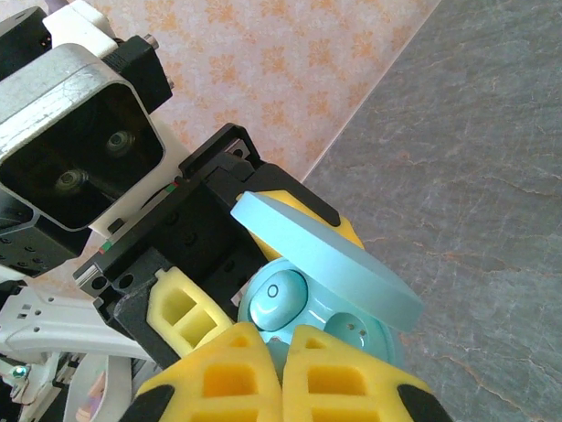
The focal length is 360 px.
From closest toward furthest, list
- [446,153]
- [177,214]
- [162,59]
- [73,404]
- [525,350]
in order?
[177,214] → [525,350] → [446,153] → [162,59] → [73,404]

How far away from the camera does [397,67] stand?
0.628 meters

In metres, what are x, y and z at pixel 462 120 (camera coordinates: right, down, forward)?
(0.236, -0.118, 0.459)

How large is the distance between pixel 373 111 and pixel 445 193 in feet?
0.810

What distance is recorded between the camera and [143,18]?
1.815 feet

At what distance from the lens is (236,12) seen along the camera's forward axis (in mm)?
597

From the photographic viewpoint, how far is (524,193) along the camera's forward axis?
35.4 cm

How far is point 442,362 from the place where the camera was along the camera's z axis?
334 mm

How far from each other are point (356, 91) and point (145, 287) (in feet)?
2.273

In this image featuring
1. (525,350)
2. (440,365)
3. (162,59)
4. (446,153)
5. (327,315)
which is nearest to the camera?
(327,315)

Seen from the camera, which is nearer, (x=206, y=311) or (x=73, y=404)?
(x=206, y=311)

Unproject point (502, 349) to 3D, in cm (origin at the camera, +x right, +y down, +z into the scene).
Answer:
(19.1, 11.9, 30.3)

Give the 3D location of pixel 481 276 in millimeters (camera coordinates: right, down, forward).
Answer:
(196, 65, 347)

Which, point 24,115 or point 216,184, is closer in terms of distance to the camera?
point 24,115

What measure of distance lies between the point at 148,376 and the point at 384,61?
80.4 centimetres

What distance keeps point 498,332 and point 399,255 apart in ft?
0.453

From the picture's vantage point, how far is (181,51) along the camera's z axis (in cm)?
59.0

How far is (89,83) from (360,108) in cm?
60.8

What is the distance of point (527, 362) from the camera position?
0.286 meters

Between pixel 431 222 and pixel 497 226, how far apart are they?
74 millimetres

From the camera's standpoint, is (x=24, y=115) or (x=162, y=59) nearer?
(x=24, y=115)

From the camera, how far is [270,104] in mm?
680

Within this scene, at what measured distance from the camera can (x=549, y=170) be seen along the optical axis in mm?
347
